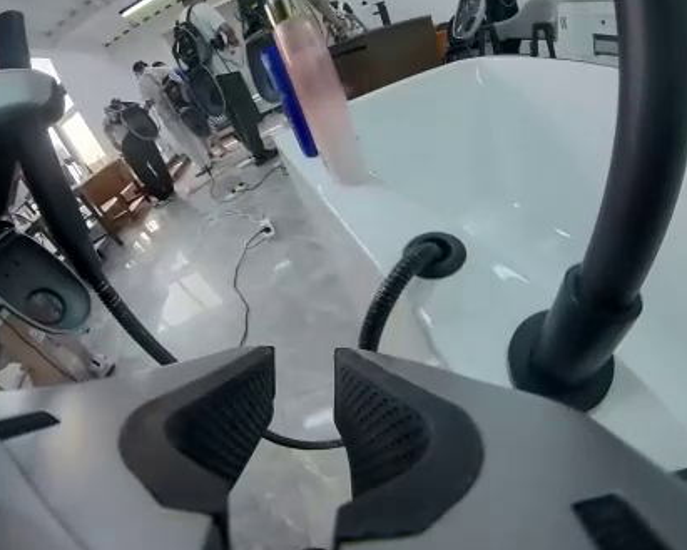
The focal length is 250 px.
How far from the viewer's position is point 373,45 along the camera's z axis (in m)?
0.99

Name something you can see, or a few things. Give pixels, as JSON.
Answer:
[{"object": "hose", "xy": [390, 293]}]

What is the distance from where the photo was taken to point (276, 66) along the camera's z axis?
0.894ft

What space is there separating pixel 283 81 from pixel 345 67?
4.842 feet

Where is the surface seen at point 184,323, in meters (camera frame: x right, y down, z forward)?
(-0.734, 0.255, 1.063)

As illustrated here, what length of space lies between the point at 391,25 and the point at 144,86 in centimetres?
281.1

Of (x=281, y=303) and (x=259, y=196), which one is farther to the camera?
(x=259, y=196)

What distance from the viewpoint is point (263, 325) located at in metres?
0.94

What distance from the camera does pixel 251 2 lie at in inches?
35.10

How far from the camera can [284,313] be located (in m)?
0.94

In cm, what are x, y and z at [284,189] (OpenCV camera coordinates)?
(-40.3, -59.1, 165.5)

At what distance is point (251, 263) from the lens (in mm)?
1201

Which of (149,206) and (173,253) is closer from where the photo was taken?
(173,253)

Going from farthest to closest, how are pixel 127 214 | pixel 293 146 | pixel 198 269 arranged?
pixel 127 214
pixel 198 269
pixel 293 146

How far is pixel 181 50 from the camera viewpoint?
130.3 centimetres

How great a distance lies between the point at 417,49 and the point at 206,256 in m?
1.74

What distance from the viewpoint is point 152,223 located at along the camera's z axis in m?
2.14

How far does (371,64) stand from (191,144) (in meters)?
2.59
